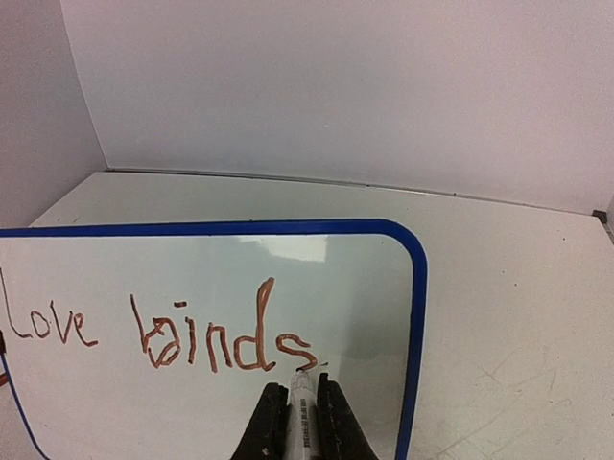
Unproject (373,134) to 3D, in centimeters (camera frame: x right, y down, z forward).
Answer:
(12.4, -16.1, 53.0)

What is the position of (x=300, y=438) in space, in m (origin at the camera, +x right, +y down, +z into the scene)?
(0.000, 0.049, 0.067)

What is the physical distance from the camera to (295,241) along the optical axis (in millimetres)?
132

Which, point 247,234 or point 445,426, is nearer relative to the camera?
point 247,234

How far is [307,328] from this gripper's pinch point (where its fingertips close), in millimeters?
42

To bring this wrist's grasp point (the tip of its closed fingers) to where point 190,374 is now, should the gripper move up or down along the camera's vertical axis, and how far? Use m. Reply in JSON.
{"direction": "down", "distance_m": 0.019}

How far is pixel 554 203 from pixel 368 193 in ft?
1.148

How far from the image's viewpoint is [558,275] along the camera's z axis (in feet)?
1.115

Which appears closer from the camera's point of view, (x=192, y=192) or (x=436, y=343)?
(x=436, y=343)

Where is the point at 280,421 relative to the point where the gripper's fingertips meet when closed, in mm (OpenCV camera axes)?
(-7, -4, -21)

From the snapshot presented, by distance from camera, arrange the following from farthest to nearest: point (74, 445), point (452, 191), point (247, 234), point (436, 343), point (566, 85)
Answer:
1. point (452, 191)
2. point (566, 85)
3. point (436, 343)
4. point (74, 445)
5. point (247, 234)

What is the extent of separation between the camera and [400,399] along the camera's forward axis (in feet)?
0.428

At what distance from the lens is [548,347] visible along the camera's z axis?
26.6cm

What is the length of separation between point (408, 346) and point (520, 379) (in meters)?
0.226

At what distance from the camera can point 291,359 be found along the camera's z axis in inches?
5.38

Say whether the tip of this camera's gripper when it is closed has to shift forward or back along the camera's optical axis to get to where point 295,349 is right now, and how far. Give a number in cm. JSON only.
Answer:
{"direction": "forward", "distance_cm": 4.2}

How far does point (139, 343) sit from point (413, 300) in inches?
5.24

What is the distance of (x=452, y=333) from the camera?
30.4 cm

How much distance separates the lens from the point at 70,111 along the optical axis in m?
0.660

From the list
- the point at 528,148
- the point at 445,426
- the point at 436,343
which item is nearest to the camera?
the point at 445,426

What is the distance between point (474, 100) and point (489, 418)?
1.417 feet

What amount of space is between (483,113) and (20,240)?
0.573 metres

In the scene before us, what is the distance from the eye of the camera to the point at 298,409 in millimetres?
79

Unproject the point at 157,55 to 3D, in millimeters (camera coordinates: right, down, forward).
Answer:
(-284, -352, 558)

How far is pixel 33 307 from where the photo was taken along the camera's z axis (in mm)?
162

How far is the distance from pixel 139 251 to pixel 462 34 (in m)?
0.489

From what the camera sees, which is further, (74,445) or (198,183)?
(198,183)
